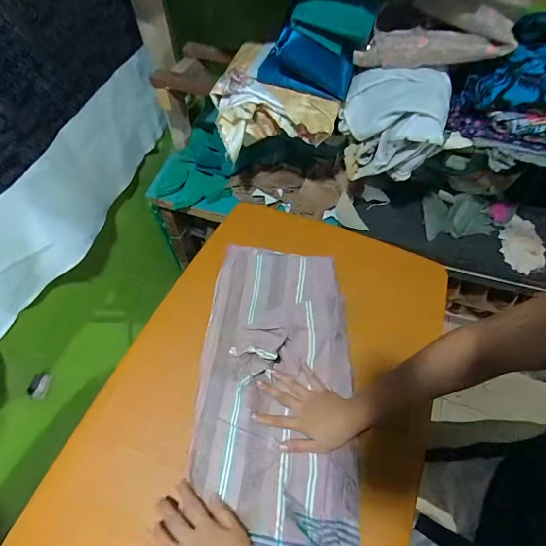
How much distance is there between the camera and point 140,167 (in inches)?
40.11

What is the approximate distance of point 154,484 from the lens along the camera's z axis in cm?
61.7

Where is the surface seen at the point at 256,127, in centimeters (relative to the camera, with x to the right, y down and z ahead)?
(-3.4, -29.3, 71.4)

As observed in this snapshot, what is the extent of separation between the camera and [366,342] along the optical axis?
0.768 m

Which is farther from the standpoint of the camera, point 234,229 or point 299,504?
point 234,229

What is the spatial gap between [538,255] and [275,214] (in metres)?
0.624

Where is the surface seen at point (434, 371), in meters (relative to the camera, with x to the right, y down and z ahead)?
(0.206, 0.126, 0.453)

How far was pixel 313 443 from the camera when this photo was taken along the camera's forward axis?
1.645 feet

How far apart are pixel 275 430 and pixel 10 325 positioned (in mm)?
567

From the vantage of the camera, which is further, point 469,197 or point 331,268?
point 469,197

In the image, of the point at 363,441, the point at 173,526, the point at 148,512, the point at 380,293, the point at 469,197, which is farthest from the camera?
the point at 469,197

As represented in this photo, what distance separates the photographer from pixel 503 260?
2.687ft

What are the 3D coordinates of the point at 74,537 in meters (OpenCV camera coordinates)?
(-0.286, 0.381, 0.512)

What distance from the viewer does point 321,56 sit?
612 mm

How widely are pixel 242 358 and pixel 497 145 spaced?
0.598 meters

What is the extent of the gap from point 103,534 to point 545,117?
957 millimetres

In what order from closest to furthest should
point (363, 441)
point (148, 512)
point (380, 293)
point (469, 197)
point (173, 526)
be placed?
point (173, 526), point (363, 441), point (148, 512), point (380, 293), point (469, 197)

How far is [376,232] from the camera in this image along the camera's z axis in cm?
88.5

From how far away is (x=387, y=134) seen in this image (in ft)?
2.022

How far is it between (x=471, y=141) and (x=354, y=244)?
28.4cm

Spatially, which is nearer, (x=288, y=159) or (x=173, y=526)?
(x=173, y=526)

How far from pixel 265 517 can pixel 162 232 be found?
2.973ft

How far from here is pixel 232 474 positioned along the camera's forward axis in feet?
1.558
